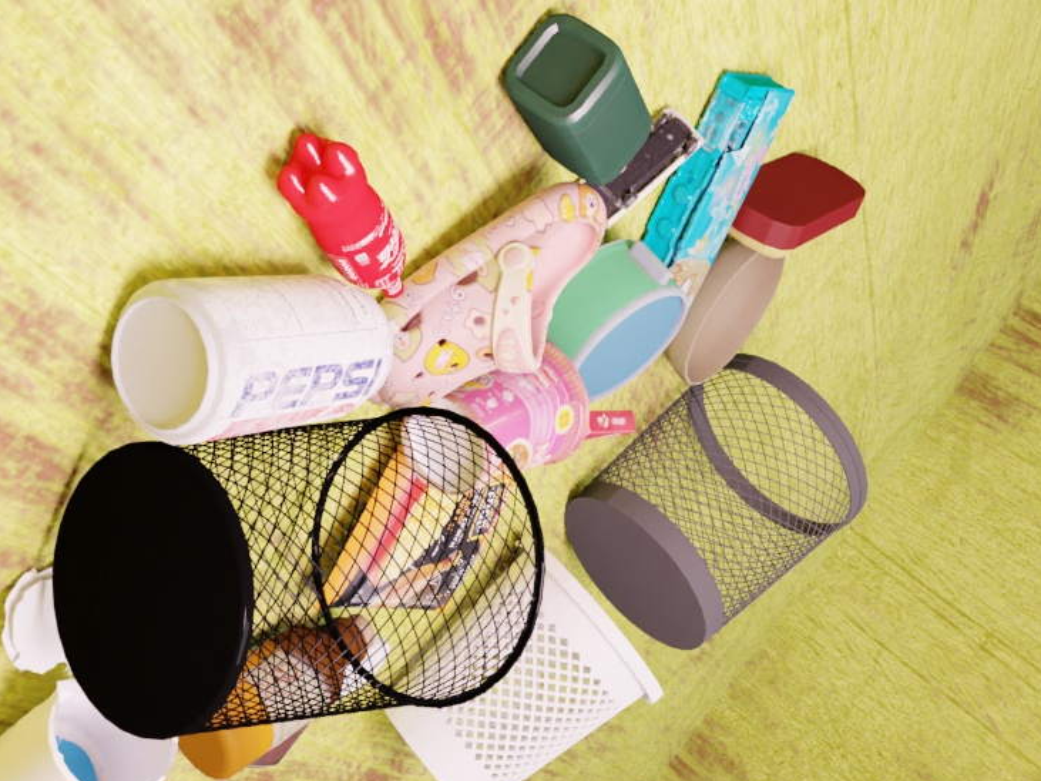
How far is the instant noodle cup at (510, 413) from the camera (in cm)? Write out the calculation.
Edge pixels: (435, 407), (560, 351)
Physical span parallel to the image plane ~ 9.5 cm
Span in the image = sqrt((560 - 435)**2 + (407 - 351)**2) = 137 px
Focal length ~ 1310 px
Distance = focal length * physical span / span in the image = 1310 * 9.5 / 137 = 90.8 cm
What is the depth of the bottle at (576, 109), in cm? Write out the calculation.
Edge pixels: (518, 47), (641, 148)
Physical span parallel to the image plane ~ 9.9 cm
Span in the image = sqrt((641 - 518)**2 + (148 - 47)**2) = 159 px
Distance = focal length * physical span / span in the image = 1310 * 9.9 / 159 = 81.6 cm
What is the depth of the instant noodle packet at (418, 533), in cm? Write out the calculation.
Edge pixels: (484, 447), (399, 608)
Physical span parallel to the image plane ~ 14.0 cm
Span in the image = sqrt((484 - 399)**2 + (608 - 447)**2) = 182 px
Distance = focal length * physical span / span in the image = 1310 * 14.0 / 182 = 100.8 cm
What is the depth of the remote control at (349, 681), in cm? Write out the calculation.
Edge pixels: (371, 623), (277, 745)
Physical span parallel to the image plane ~ 11.8 cm
Span in the image = sqrt((371 - 277)**2 + (745 - 623)**2) = 154 px
Distance = focal length * physical span / span in the image = 1310 * 11.8 / 154 = 100.4 cm
